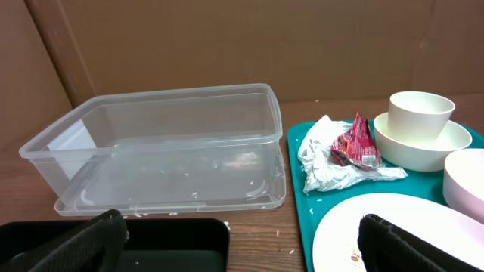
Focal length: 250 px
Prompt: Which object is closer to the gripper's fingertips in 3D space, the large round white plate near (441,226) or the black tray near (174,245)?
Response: the black tray

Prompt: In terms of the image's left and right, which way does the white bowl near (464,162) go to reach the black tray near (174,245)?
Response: left

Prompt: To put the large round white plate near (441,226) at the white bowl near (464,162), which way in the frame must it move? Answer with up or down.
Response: up

